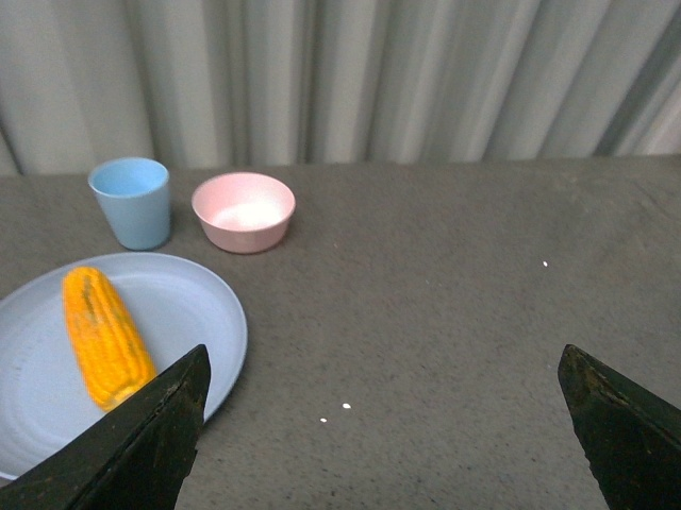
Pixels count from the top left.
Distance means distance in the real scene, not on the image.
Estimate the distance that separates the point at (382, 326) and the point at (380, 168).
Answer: As the crow flies, the point at (382, 326) to the point at (380, 168) is 34.6 centimeters.
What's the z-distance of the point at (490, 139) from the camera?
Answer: Relative to the camera, the point at (490, 139) sits at a depth of 75.3 centimeters.
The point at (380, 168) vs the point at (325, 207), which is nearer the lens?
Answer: Measured from the camera, the closer of the point at (380, 168) and the point at (325, 207) is the point at (325, 207).
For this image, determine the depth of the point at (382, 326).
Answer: The camera depth at the point at (382, 326) is 44.2 centimeters.
